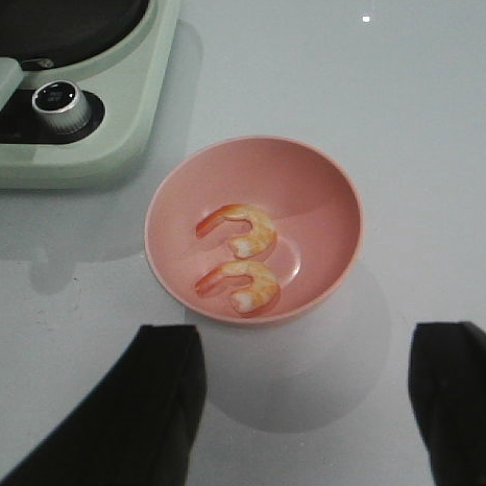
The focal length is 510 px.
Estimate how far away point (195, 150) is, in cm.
42.5
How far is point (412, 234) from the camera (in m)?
0.38
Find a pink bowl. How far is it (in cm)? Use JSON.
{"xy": [275, 173], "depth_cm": 36.7}
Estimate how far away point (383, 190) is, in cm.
39.8
